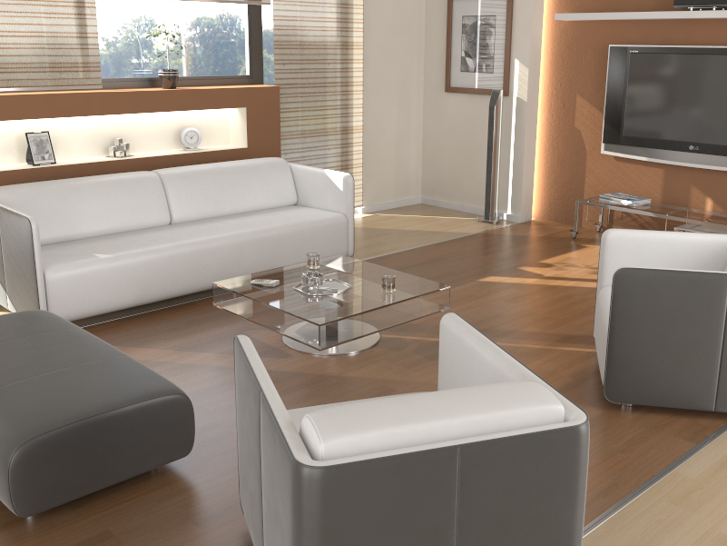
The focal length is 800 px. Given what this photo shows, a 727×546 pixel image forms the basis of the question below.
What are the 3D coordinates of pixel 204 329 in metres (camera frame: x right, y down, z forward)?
(-0.88, 0.31, 4.50)

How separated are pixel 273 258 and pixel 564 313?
1.88 metres

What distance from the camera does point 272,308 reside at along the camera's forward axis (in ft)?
14.1

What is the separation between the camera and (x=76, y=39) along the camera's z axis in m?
5.38

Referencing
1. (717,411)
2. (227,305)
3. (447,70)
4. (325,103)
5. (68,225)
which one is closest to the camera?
(717,411)

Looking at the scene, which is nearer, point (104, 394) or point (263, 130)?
point (104, 394)

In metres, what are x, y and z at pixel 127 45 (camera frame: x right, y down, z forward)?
(-1.73, -1.66, 5.91)

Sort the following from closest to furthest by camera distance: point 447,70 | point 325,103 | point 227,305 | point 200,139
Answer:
point 227,305 → point 200,139 → point 325,103 → point 447,70

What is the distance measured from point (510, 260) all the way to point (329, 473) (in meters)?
4.36

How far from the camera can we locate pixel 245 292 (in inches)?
164

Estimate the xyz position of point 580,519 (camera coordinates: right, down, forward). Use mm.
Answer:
(545, 618, 2027)

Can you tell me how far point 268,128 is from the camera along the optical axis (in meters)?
6.48

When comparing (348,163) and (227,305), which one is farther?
(348,163)

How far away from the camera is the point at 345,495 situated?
1789 millimetres

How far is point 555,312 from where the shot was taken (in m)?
4.80

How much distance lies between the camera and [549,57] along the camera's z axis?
272 inches

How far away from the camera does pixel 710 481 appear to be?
296 centimetres

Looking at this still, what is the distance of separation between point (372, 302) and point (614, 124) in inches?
136

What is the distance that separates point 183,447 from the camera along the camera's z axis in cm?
300

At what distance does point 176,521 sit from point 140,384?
20.2 inches

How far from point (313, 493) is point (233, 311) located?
8.38ft

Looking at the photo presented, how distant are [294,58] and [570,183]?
2.61 m

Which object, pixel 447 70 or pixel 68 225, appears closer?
pixel 68 225
